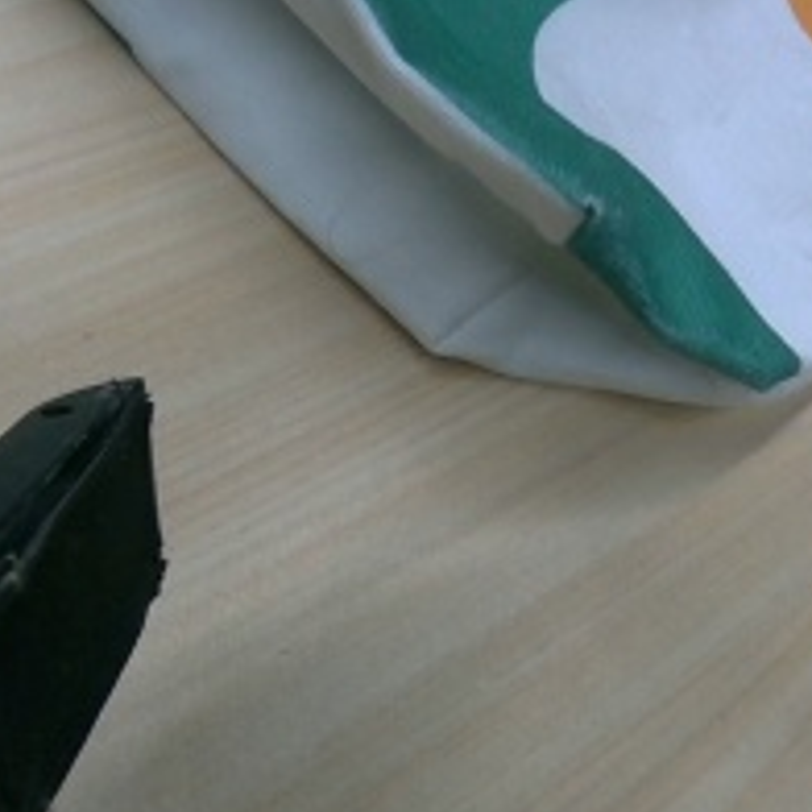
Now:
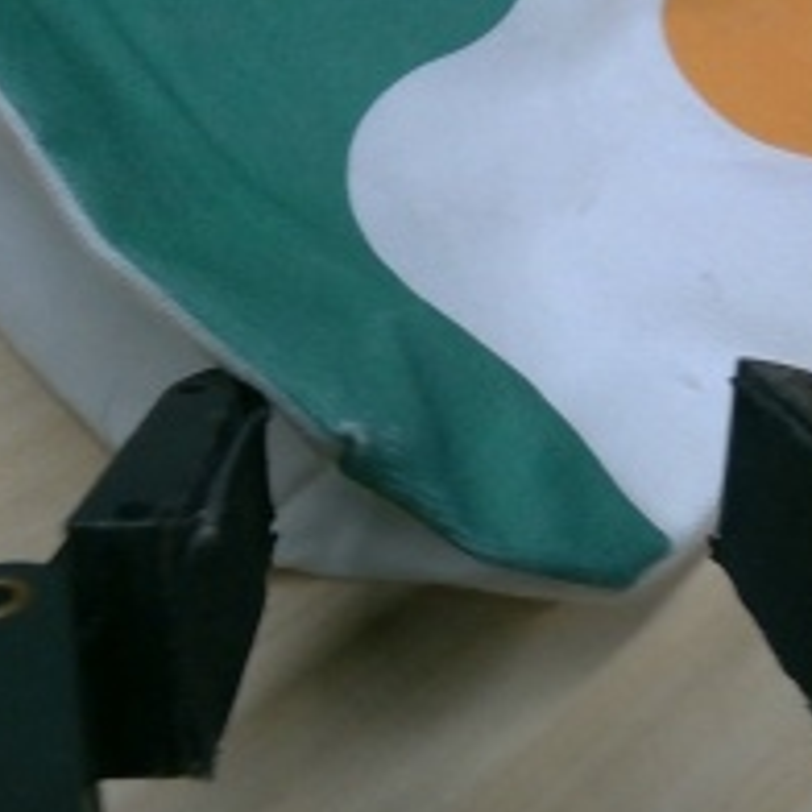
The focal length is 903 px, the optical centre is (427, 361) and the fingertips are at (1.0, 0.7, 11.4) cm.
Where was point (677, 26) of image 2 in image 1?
out of view
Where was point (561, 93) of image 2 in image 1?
[700, 28]
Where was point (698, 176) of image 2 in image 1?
out of view
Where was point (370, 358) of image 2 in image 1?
[592, 167]
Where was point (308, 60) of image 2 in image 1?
out of view
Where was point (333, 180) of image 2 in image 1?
[523, 64]
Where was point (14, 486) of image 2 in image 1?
[247, 284]
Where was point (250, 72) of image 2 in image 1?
out of view
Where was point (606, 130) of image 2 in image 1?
[738, 63]
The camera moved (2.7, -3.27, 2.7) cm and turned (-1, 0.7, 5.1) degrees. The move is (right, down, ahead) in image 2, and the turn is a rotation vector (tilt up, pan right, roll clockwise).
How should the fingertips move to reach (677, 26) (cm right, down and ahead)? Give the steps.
Match in image 1: out of view, so can't triangulate
Depth by eye ≈ 19.8 cm
Right of the camera = (x − centre x) × depth ÷ focal length = (677 − 427) × 19.8 ÷ 903 = 5.5 cm
Down from the camera = (y − centre y) × depth ÷ focal length = (26 − 361) × 19.8 ÷ 903 = -7.3 cm
Offset = (right, down, depth) − fingertips = (5.5, -7.3, 19.8) − (1.0, 0.7, 11.4) = (4.5, -8.0, 8.4) cm
If I closed now, would that point be between the fingertips? no
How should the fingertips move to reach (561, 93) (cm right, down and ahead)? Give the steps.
Match in image 1: (700, 28)
Lens distortion: small
With the camera's turn undone = (700, 28) rotated by (1, -0.7, -5.1) degrees = (658, -11)
Disparity in y = -11 − 93 = -104 px
Pixels from centre = -11 − 361 = -372 px
Depth = (focal length × move down − pixels from centre × move ahead) ÷ disparity = (903 × (-3.27) − (-372) × 2.7) ÷ (-104) = (-2952.81 − (-1004.4)) ÷ (-104) = -1948.41 ÷ (-104) = 18.7 cm
Right of the camera = (x − centre x) × depth ÷ focal length = (561 − 427) × 18.7 ÷ 903 = 2.8 cm
Down from the camera = (y − centre y) × depth ÷ focal length = (93 − 361) × 18.7 ÷ 903 = -5.5 cm
Offset = (right, down, depth) − fingertips = (2.8, -5.5, 18.7) − (1.0, 0.7, 11.4) = (1.8, -6.2, 7.3) cm
If I closed now, would that point be between the fingertips? no
